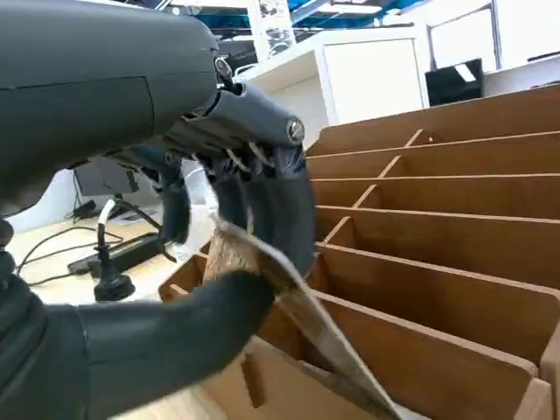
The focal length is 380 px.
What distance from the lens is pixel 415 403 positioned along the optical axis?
121 millimetres

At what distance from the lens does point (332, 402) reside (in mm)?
115

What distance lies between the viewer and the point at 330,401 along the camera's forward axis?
0.378ft

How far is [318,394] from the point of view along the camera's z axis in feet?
0.39

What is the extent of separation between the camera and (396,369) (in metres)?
0.12

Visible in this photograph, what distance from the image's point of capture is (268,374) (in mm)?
145
